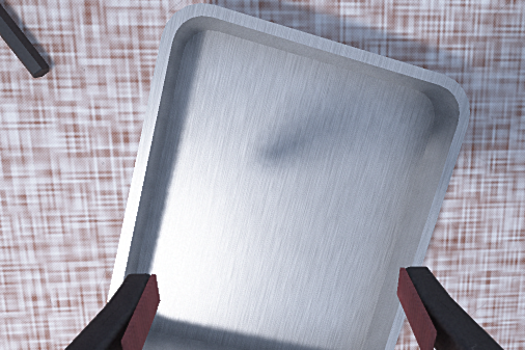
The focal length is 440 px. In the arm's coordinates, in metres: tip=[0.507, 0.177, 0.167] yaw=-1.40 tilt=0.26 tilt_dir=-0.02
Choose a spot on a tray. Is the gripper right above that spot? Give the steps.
Tray: pixel (283, 203)
Spot straight below the gripper: (269, 221)
Gap right in the image ≈ 0.008 m
Gap up in the image ≈ 0.010 m
Image right, in the arm's axes = (cos(yaw), sin(yaw)) = (cos(-1.40), sin(-1.40)) = (0.170, -0.985)
Image up, in the arm's axes = (-sin(yaw), cos(yaw)) = (0.985, 0.170)
Move = gap right * image right + gap up * image up = 0.008 * (0.170, -0.985) + 0.010 * (0.985, 0.170) = (0.011, -0.006) m
Goal = tip + move = (0.507, 0.177) + (0.011, -0.006) = (0.518, 0.171) m
Length of the move = sqrt(0.011^2 + (-0.006)^2) = 0.013 m
Lined up (within 0.02 m)? 0.013 < 0.02, so yes
